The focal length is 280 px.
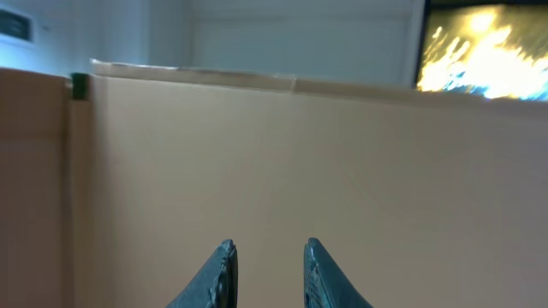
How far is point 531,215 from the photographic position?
495 millimetres

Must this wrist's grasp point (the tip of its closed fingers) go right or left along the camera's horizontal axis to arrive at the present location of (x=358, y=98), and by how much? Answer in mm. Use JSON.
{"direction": "right", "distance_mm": 168}

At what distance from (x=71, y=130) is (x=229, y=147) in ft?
1.23

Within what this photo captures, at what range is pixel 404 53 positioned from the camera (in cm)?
190.0

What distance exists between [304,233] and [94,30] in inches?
88.88

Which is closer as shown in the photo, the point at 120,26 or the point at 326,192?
the point at 326,192

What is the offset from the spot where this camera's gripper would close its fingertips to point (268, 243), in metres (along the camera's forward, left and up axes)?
(0.541, 0.013, -0.170)

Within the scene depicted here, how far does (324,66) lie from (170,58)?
1.22 m

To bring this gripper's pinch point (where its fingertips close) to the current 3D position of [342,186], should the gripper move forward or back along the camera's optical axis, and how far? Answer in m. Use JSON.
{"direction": "forward", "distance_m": 0.482}

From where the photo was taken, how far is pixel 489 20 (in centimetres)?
181.0

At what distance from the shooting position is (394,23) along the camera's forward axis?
190.0cm

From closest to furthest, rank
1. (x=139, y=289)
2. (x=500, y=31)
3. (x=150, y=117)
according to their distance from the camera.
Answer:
(x=150, y=117)
(x=139, y=289)
(x=500, y=31)

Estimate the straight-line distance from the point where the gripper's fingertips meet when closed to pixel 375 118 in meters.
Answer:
0.51

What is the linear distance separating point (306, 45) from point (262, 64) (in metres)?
0.37

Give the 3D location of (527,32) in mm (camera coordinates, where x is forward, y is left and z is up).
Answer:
(1767, -1620, 781)

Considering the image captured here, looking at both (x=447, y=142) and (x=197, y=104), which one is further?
(x=197, y=104)

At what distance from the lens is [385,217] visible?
561 mm

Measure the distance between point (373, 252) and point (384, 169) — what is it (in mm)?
176

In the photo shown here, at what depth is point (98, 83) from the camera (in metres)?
0.69

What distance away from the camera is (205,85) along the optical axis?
63.8 cm

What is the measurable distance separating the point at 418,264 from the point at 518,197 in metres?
0.22

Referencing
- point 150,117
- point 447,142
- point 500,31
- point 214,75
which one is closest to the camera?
point 447,142

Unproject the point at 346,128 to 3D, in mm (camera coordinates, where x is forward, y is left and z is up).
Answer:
(563, -146, 52)

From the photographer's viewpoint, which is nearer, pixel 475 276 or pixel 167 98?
pixel 475 276

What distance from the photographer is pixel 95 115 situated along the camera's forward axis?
687 millimetres

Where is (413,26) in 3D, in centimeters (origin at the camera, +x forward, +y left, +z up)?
(186.7, -94.6, 87.2)

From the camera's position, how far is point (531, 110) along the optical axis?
1.573 ft
